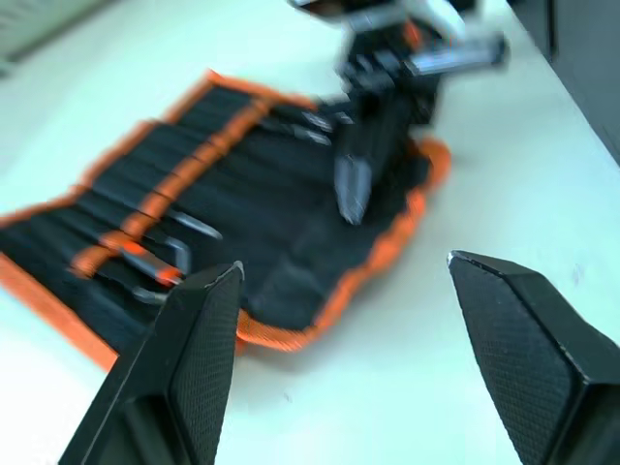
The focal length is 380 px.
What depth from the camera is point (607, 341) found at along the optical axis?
0.198 feet

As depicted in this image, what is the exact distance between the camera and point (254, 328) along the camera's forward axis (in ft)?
0.54

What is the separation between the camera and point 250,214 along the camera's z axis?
215 mm

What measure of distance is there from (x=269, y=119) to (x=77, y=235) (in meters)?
0.14

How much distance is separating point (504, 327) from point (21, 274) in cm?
22.9

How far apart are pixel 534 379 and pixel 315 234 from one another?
0.14 m

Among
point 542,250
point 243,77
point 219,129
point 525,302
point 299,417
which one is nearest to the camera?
point 525,302

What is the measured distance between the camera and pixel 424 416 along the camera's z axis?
14.1 centimetres

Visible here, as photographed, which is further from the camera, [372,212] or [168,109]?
[168,109]

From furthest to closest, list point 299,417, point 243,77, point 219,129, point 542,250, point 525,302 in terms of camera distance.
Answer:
point 243,77
point 219,129
point 542,250
point 299,417
point 525,302

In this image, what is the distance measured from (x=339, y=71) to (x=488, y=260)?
5.76 inches

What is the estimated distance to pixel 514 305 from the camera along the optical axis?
7.2 centimetres

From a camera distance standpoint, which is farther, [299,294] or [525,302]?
[299,294]

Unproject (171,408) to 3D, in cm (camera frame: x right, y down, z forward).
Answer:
(-2.1, 2.7, 5.8)

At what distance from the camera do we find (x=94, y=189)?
9.55 inches

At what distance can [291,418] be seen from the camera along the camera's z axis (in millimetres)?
146

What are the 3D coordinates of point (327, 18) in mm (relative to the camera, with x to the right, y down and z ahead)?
(9, -104, 184)

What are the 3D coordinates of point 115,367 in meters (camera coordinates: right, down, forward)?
(-0.032, 0.022, 0.062)

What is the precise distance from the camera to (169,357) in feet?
0.20

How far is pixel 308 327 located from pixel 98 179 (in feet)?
0.59

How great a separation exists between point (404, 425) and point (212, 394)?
9.4 cm

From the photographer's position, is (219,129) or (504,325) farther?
(219,129)

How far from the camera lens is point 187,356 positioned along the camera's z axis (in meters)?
0.06
